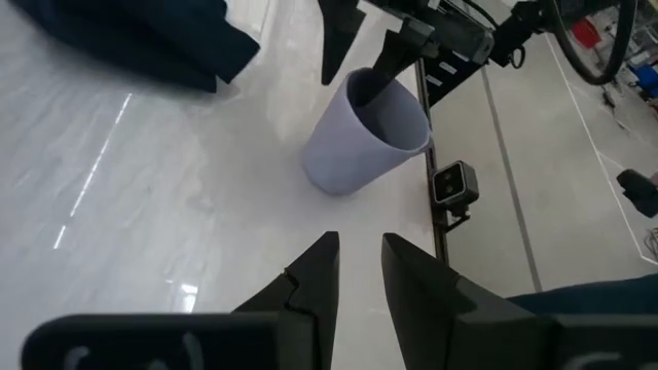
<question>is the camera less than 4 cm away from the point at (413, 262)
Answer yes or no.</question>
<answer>no</answer>
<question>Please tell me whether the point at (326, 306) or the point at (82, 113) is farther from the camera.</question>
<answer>the point at (82, 113)</answer>
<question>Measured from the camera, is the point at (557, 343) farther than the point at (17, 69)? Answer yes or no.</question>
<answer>no</answer>
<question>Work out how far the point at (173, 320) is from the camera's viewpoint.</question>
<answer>around 3.5 cm</answer>
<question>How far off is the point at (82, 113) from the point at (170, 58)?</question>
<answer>around 8.1 cm</answer>
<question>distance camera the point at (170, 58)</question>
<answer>around 28.2 cm</answer>
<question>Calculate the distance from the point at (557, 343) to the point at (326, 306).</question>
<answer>around 3.8 cm</answer>
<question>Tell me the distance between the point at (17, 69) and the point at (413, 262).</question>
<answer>around 31.8 cm</answer>
